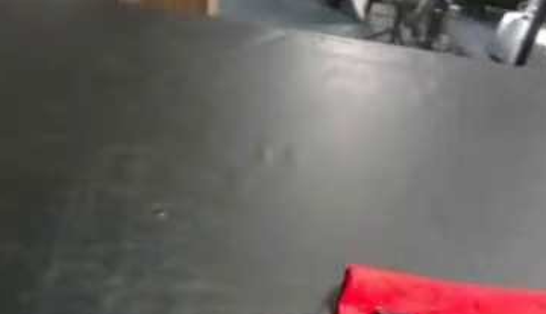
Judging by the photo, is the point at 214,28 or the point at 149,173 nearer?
the point at 149,173

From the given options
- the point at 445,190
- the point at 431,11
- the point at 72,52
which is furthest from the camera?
the point at 431,11

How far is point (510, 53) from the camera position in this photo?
275.0cm

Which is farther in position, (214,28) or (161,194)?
(214,28)

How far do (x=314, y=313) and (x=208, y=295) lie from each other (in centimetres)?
4.9

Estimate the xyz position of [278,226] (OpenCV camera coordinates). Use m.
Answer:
(0.003, 0.038, 0.271)

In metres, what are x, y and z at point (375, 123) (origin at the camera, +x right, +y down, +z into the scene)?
(0.080, -0.026, 0.384)

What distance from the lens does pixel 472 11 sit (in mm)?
3646

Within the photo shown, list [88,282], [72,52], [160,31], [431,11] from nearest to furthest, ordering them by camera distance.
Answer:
[88,282]
[72,52]
[160,31]
[431,11]

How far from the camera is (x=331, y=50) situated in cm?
48.5

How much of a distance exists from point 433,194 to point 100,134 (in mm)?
213

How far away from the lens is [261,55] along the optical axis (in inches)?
17.93

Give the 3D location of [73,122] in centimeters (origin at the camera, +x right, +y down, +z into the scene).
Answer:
(-12.3, -2.1, 33.1)

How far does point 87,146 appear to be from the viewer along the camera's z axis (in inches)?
12.25

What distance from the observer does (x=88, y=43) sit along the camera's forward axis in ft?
1.395

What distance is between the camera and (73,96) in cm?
35.6

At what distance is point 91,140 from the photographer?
317 mm

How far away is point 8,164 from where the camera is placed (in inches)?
11.35

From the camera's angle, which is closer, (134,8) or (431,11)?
(134,8)

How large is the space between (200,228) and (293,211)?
2.11 inches

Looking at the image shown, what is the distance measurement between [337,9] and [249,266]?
10.254 feet

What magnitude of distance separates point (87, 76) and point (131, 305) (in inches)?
8.44

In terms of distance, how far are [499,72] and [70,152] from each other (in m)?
0.419
